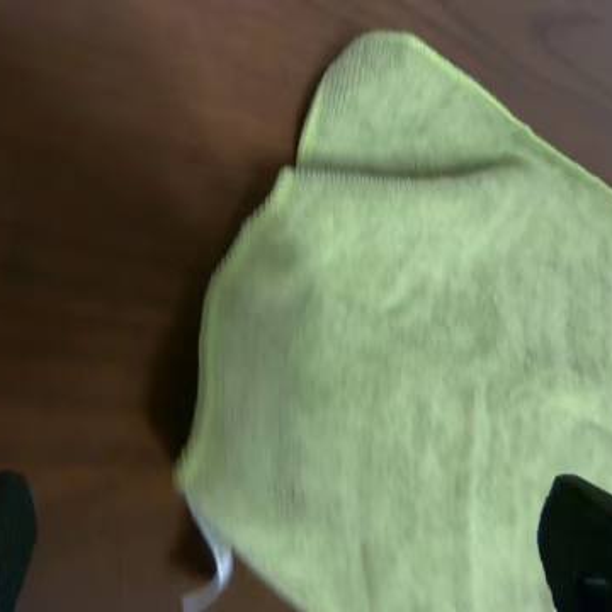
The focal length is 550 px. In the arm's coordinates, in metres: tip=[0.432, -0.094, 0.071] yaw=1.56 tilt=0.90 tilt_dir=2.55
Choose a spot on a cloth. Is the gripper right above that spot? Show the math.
Cloth: pixel (427, 339)
Spot straight below the gripper: (117, 478)
Gap right in the image ≈ 0.133 m
Gap up in the image ≈ 0.057 m
Image right, in the arm's axes = (cos(yaw), sin(yaw)) = (cos(1.56), sin(1.56)) = (0.011, 1.000)
Image up, in the arm's axes = (-sin(yaw), cos(yaw)) = (-1.000, 0.011)
Move = gap right × image right + gap up × image up = 0.133 × (0.011, 1.000) + 0.057 × (-1.000, 0.011) = (-0.056, 0.134) m
Goal = tip + move = (0.432, -0.094) + (-0.056, 0.134) = (0.376, 0.040) m
Distance to move = √((-0.056)² + 0.134²) = 0.145 m
Lined up (within 0.02 m)? 0.145 ≥ 0.02, so no
